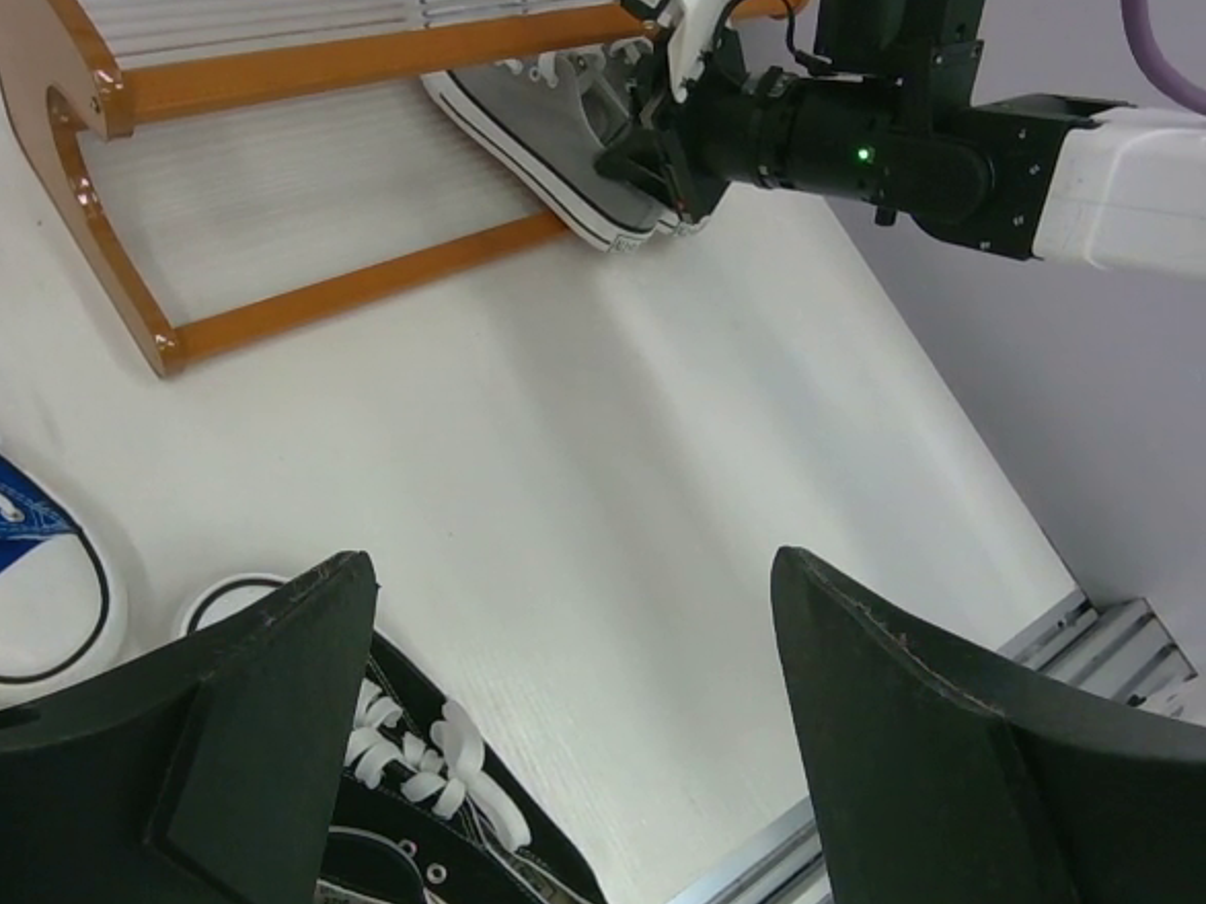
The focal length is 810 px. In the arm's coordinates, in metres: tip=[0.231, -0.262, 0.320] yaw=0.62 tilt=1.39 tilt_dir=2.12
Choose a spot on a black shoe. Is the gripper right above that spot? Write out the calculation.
Black shoe: pixel (370, 898)
Where the gripper would land: (335, 781)
Error right in the image: about 0.007 m
Error up in the image: about -0.053 m
Image right, in the arm's axes = (cos(yaw), sin(yaw)) = (cos(0.62), sin(0.62)) = (0.814, 0.581)
Image up, in the arm's axes = (-sin(yaw), cos(yaw)) = (-0.581, 0.814)
Move = error right * image right + error up * image up = 0.007 * (0.814, 0.581) + (-0.053) * (-0.581, 0.814) = (0.036, -0.039) m
Goal = tip + move = (0.231, -0.262) + (0.036, -0.039) = (0.267, -0.301) m
Distance to move = sqrt(0.036^2 + (-0.039)^2) = 0.053 m
Lined up (within 0.02 m)? 0.053 >= 0.02, so no
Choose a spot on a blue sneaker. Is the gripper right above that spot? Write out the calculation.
Blue sneaker: pixel (9, 594)
Where the gripper would land: (335, 781)
Error right in the image: about -0.153 m
Error up in the image: about 0.060 m
Image right, in the arm's axes = (cos(yaw), sin(yaw)) = (cos(0.62), sin(0.62)) = (0.814, 0.581)
Image up, in the arm's axes = (-sin(yaw), cos(yaw)) = (-0.581, 0.814)
Move = error right * image right + error up * image up = -0.153 * (0.814, 0.581) + 0.060 * (-0.581, 0.814) = (-0.159, -0.040) m
Goal = tip + move = (0.231, -0.262) + (-0.159, -0.040) = (0.072, -0.302) m
Distance to move = sqrt((-0.159)^2 + (-0.040)^2) = 0.164 m
Lined up (within 0.02 m)? 0.164 >= 0.02, so no
